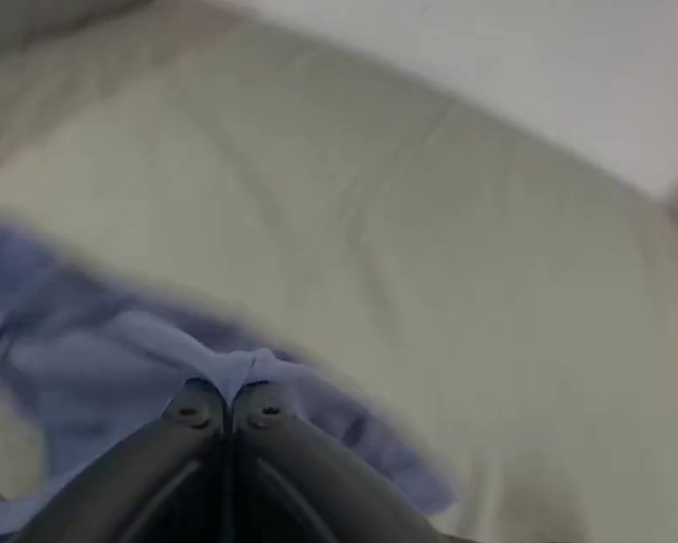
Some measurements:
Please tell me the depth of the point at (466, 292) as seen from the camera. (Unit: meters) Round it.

0.55 meters

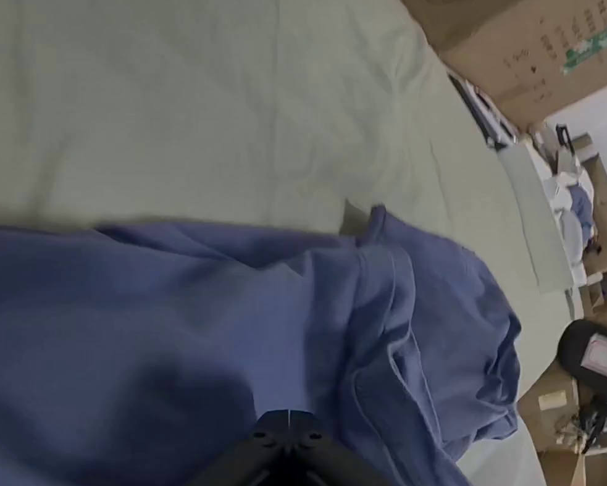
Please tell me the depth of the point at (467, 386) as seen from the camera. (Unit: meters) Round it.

0.21 meters

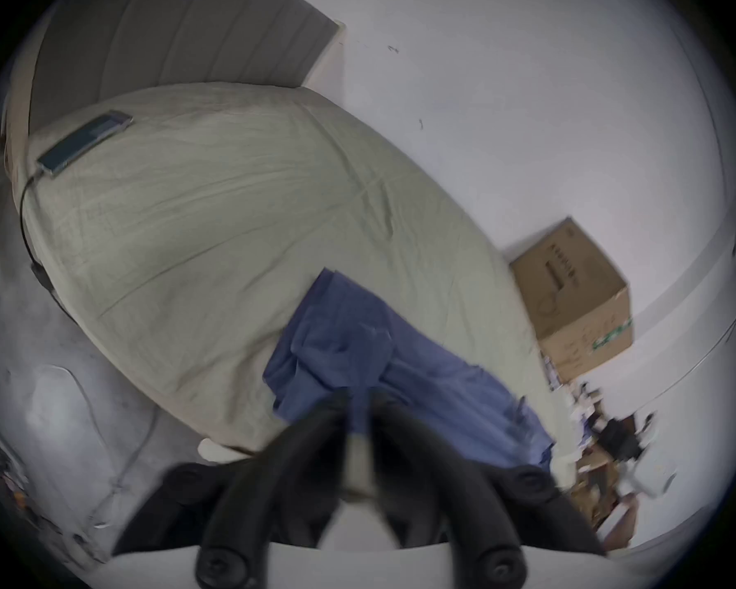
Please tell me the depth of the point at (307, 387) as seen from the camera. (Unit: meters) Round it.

0.17 meters

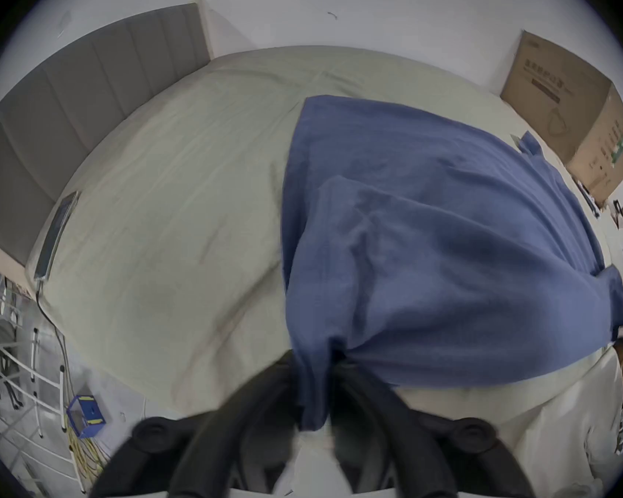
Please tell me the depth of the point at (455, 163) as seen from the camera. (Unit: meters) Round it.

0.19 meters

